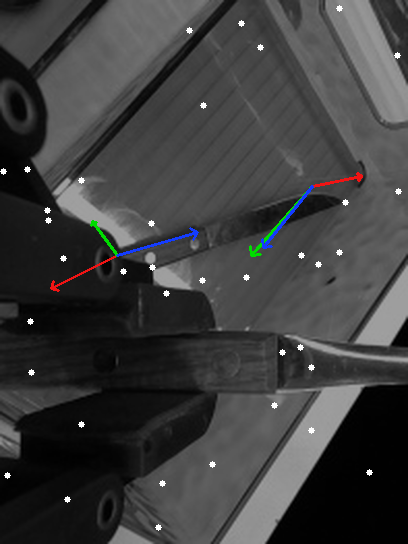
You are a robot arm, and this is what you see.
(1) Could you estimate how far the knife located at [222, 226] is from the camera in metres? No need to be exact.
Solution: 0.26 m, roughly.
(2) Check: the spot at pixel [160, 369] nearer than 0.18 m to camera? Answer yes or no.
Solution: yes
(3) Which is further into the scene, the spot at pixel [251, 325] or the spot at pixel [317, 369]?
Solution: The spot at pixel [251, 325], by depth.
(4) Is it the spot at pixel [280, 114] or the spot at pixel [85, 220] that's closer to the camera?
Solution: Pretty sure it's the spot at pixel [85, 220].
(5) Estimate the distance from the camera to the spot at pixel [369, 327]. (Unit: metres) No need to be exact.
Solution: Somewhere near 0.35 m.
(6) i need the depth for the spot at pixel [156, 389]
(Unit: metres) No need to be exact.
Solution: That's 0.09 m.
